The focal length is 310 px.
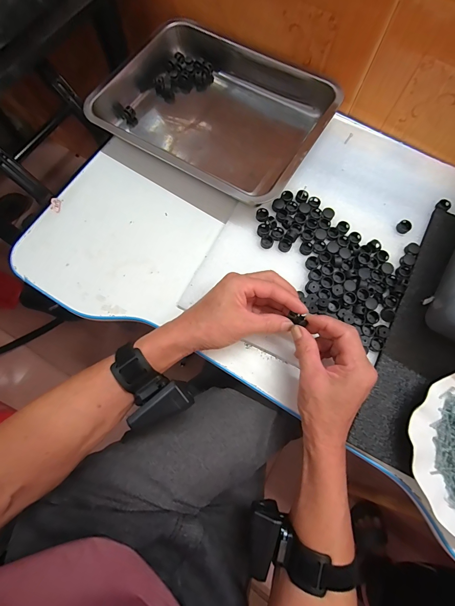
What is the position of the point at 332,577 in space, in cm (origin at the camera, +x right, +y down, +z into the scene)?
(10.0, 26.3, 29.4)

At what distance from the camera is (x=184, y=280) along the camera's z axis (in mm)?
408

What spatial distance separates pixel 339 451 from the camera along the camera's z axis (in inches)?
12.34

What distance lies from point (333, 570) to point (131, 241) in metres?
0.436

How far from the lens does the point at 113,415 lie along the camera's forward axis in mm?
332

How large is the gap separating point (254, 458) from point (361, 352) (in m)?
0.196

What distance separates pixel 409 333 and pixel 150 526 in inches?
14.96

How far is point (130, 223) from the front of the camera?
17.10 inches

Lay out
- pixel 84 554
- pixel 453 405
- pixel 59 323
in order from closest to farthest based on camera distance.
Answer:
pixel 84 554
pixel 453 405
pixel 59 323

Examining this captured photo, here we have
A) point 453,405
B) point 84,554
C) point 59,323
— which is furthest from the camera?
point 59,323

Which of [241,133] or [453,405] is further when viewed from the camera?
[241,133]

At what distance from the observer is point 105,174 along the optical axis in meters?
0.458

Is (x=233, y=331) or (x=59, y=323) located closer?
(x=233, y=331)

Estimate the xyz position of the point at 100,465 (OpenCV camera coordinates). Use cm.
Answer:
(-16.0, 20.5, 38.5)

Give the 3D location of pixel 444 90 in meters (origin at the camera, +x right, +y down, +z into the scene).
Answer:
(0.283, -0.277, 0.399)

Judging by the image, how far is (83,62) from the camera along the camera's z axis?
67.8cm

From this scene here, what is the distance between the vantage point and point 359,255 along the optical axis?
39.7 cm

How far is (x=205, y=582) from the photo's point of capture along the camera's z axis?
35.1cm

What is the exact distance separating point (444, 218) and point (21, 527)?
2.118ft

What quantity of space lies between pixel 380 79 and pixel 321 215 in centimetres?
21.1

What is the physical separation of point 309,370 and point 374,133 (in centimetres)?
39.5

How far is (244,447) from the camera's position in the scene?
1.264 ft

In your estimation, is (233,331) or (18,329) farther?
(18,329)
